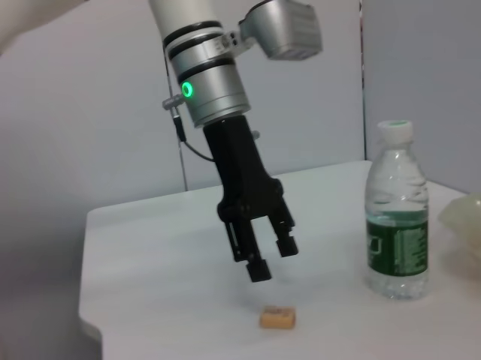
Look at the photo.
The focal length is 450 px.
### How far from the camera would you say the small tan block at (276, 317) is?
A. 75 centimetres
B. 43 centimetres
B

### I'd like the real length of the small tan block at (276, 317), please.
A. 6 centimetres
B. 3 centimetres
B

